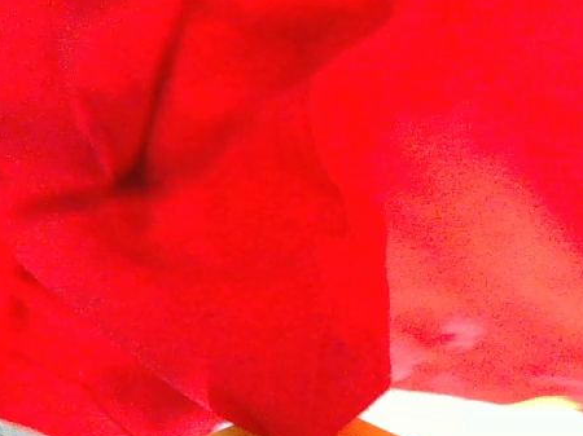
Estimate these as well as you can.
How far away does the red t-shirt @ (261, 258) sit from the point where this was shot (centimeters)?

Its depth is about 16.1 cm.

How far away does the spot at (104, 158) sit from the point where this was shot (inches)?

Roughly 6.8 in from the viewpoint.

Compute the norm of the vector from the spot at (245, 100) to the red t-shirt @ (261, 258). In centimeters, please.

About 5.4 cm.

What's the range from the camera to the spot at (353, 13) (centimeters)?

Close to 17.4 cm.

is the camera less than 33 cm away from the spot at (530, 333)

Yes.

